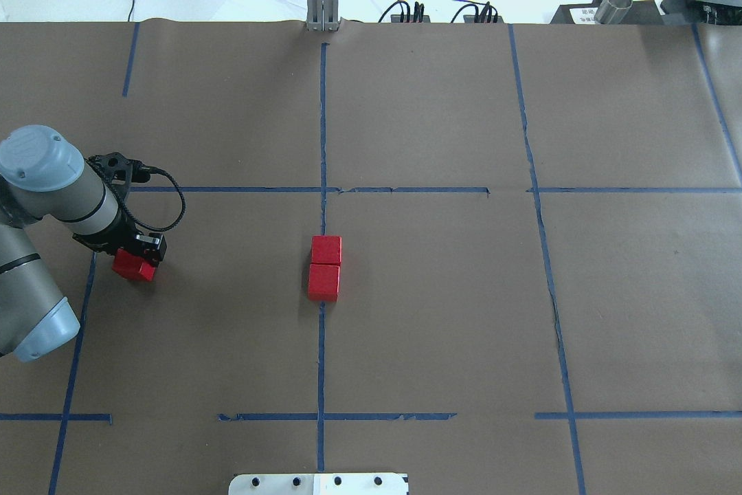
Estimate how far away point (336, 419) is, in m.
0.757
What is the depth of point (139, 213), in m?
0.873
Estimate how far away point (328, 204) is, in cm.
89.1
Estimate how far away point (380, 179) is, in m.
0.904
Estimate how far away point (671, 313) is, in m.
0.818
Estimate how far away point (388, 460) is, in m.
0.735
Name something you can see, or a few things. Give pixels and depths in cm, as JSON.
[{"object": "aluminium frame post", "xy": [321, 15], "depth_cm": 99.2}, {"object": "metal cup", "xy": [609, 12], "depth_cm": 107.6}]
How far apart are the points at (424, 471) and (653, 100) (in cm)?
85.8
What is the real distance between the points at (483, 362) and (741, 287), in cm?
48.2
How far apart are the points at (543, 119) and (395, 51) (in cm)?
33.6
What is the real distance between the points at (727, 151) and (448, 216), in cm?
57.1
